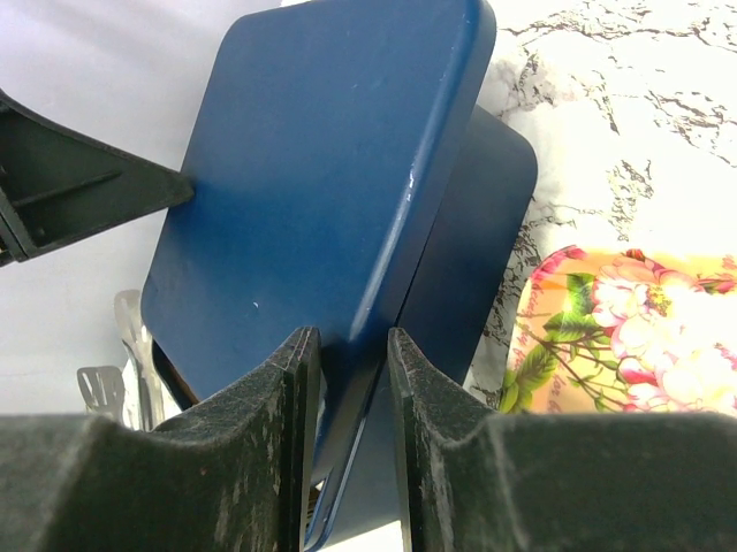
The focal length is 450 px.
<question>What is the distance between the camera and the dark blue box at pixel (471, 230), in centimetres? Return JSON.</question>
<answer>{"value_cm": 15.7}</answer>
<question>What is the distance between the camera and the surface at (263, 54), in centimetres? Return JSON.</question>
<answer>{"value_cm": 21.4}</answer>
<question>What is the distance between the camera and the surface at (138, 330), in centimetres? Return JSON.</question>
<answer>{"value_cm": 40.2}</answer>
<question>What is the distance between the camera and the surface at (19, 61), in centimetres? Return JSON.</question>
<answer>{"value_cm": 32.8}</answer>
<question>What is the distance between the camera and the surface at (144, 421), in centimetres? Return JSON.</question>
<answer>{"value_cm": 38.2}</answer>
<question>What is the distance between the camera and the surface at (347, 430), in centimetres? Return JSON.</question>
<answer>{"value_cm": 14.8}</answer>
